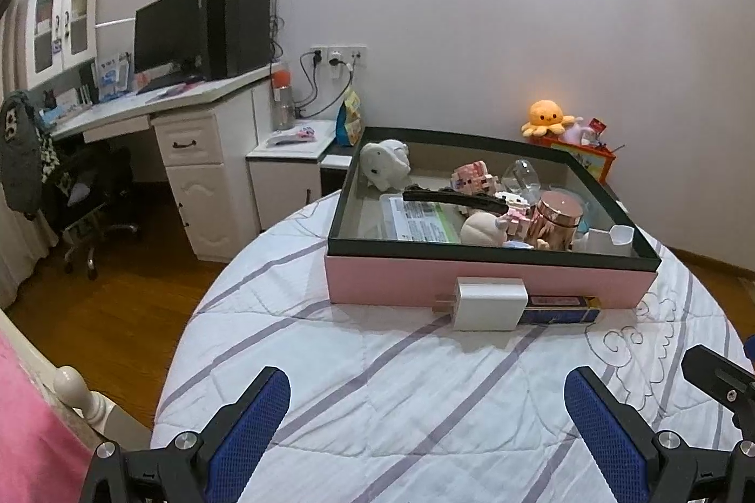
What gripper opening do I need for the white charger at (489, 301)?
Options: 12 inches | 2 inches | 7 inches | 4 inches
2 inches
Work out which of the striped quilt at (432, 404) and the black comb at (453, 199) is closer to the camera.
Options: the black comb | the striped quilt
the striped quilt
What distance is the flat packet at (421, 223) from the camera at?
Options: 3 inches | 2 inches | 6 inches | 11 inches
11 inches
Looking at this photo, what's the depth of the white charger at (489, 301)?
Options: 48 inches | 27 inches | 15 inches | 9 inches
9 inches
